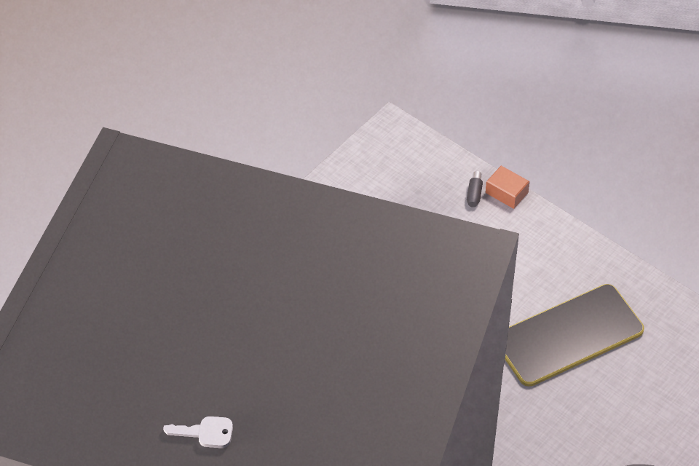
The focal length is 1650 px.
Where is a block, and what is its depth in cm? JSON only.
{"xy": [507, 186], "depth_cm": 195.3}
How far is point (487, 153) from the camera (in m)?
3.082
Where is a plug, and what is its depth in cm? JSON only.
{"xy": [475, 189], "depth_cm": 196.1}
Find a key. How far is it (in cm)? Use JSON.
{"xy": [206, 432], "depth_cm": 106.5}
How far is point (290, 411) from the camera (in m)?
1.078
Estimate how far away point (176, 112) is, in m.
3.153
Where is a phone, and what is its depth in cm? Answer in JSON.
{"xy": [570, 334], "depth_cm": 184.5}
